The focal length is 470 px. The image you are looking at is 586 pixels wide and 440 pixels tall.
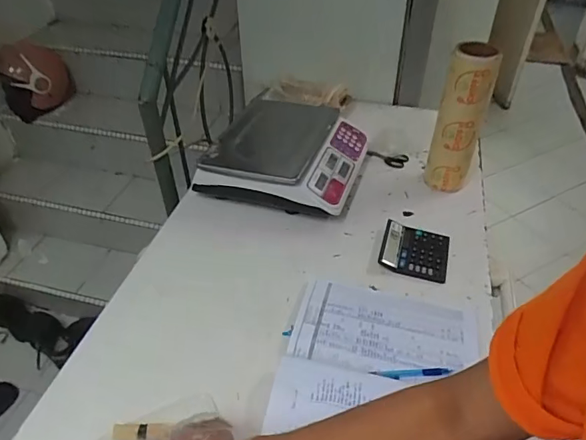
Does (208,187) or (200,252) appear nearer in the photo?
(200,252)

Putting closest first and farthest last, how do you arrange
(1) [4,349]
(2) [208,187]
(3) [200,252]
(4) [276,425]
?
(4) [276,425] → (3) [200,252] → (2) [208,187] → (1) [4,349]

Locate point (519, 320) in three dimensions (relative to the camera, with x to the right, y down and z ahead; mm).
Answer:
(169, 75, 354)

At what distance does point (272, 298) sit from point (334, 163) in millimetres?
356

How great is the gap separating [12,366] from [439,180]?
1.454 metres

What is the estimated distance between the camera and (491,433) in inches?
15.44

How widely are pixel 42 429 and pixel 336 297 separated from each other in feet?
1.609

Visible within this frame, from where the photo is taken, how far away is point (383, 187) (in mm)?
1100

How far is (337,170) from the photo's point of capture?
104.8 cm

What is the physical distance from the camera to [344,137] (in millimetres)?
1134

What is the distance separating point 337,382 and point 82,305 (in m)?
1.290

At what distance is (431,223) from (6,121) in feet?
5.318

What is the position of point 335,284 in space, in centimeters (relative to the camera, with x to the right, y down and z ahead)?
(7.7, 11.7, 86.1)

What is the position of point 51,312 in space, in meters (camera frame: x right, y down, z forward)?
(-0.880, 0.336, 1.712)

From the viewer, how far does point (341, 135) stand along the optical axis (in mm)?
1130

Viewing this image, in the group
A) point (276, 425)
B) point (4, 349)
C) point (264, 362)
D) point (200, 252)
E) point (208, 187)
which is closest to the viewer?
point (276, 425)

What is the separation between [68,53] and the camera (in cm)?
177.8

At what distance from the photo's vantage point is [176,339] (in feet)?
2.555

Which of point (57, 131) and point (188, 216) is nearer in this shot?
point (188, 216)

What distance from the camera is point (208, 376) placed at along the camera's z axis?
72.1 cm

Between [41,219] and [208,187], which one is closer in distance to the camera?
[208,187]

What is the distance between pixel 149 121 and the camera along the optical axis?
1.012 meters

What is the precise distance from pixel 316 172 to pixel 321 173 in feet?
0.041
